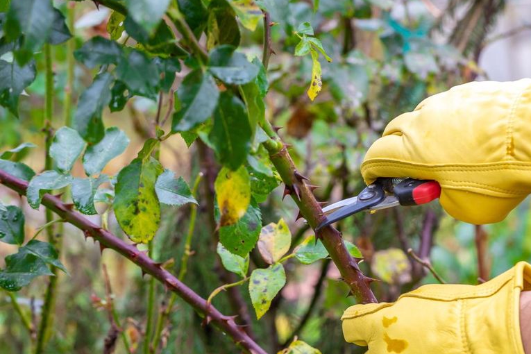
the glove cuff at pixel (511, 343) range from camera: 80.6 cm.
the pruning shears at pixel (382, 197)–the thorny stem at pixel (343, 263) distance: 6.5 cm.
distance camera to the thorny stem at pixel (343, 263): 89.2 cm.
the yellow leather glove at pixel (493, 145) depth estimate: 85.8 cm.
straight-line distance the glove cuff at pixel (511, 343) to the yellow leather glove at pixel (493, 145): 15.5 cm.
